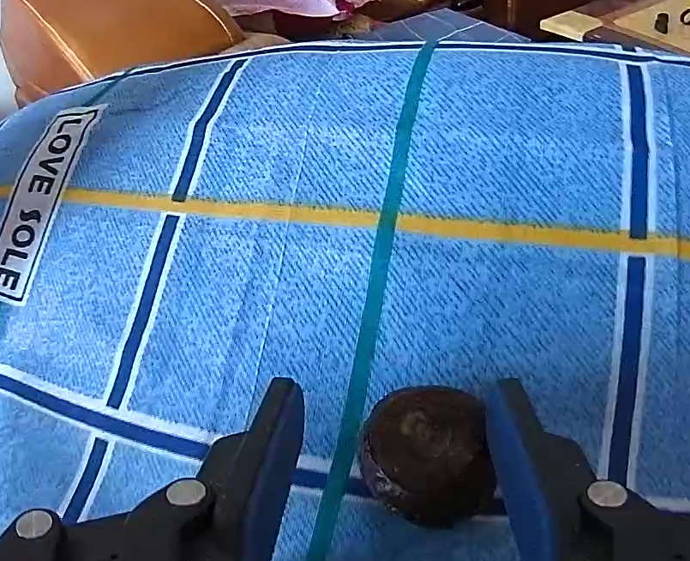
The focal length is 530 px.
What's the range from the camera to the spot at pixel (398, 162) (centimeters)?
16.6 centimetres
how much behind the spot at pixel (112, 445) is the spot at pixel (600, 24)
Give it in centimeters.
97.0 centimetres
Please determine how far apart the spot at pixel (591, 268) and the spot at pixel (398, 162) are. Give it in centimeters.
6.9 centimetres
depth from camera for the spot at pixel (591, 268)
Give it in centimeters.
14.3 centimetres
